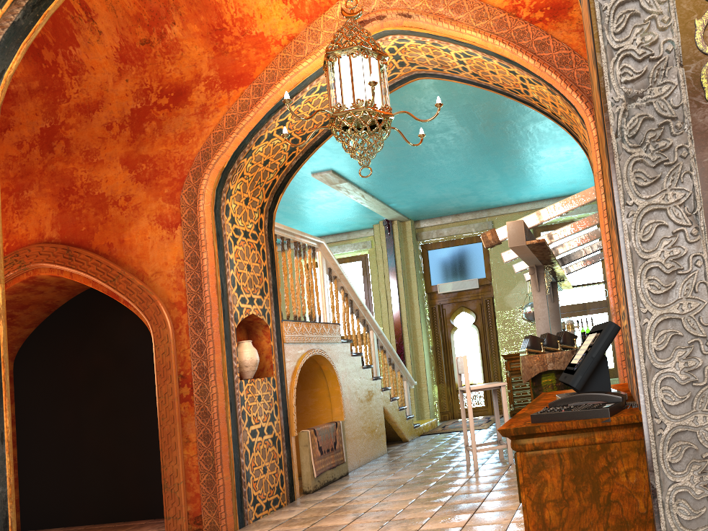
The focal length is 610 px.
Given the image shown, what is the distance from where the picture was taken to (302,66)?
238 inches

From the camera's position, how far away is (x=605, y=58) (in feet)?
5.97

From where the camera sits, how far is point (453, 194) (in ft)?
38.6

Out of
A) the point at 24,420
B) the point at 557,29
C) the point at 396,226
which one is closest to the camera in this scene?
the point at 557,29

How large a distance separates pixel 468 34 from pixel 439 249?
8.40 meters

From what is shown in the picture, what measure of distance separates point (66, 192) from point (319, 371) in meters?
3.38

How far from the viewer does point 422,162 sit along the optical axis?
32.3 ft

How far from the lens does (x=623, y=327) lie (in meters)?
2.47

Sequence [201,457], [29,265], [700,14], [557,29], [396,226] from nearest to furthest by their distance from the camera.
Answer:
[700,14] < [557,29] < [201,457] < [29,265] < [396,226]

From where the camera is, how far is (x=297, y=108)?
6.49 meters

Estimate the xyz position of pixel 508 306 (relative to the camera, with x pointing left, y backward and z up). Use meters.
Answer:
(-3.24, -12.70, -0.85)

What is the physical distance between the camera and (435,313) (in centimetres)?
1347

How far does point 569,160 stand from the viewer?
10.1 metres

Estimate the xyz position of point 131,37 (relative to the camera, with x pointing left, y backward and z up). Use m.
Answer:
(2.06, -6.64, 2.14)

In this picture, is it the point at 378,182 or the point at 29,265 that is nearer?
the point at 29,265

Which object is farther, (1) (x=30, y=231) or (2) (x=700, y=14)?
(1) (x=30, y=231)

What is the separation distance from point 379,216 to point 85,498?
7476 millimetres

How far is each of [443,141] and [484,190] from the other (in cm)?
290

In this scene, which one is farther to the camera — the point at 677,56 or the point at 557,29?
the point at 557,29

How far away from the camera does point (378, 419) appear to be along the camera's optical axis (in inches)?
367

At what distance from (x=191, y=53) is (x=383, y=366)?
550 centimetres

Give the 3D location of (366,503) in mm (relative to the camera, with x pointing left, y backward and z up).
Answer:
(-150, -5993, -2325)

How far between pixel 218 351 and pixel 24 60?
11.6 feet
